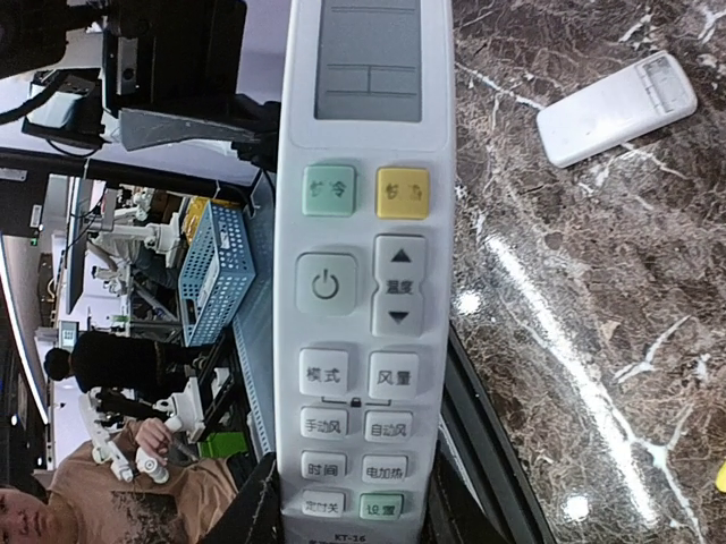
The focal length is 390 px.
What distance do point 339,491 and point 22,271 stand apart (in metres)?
4.537

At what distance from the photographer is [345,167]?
0.227ft

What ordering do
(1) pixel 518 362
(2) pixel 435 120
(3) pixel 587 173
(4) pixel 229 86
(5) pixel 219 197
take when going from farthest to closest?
1. (5) pixel 219 197
2. (1) pixel 518 362
3. (3) pixel 587 173
4. (4) pixel 229 86
5. (2) pixel 435 120

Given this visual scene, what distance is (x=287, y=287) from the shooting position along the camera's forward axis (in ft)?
0.241

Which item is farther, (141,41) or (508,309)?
(508,309)

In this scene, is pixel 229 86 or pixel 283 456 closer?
pixel 283 456

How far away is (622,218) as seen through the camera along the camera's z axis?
240 mm

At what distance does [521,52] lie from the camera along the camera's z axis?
0.314 m

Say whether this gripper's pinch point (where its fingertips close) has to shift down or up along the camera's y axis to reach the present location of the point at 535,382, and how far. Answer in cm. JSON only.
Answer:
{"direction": "down", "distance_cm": 3.8}

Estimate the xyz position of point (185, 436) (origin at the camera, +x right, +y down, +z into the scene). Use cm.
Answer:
(-45.3, 44.6, 92.8)

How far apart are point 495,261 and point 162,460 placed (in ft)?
2.655

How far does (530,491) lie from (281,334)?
0.310m

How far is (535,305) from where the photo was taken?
0.296 meters

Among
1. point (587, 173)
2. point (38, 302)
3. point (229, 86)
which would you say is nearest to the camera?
point (229, 86)

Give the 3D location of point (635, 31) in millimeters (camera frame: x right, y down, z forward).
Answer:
(235, -200, 218)

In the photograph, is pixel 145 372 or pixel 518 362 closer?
pixel 518 362

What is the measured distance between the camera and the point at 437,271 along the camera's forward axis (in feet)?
0.235

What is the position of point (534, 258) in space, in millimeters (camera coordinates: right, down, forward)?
(152, -12, 300)

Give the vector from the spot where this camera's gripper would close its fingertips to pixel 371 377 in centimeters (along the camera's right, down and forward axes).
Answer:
(0.3, -3.1, -2.0)

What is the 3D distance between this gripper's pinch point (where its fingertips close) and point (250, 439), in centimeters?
71.1

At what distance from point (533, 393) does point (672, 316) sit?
0.425 ft

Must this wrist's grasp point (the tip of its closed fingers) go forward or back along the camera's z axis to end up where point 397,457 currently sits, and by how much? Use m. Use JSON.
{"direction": "back", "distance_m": 0.019}

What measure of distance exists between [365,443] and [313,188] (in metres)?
0.052

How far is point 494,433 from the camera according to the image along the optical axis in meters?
0.311

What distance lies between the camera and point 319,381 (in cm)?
7.5

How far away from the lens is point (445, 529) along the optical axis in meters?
0.068

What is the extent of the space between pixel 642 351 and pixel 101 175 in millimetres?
838
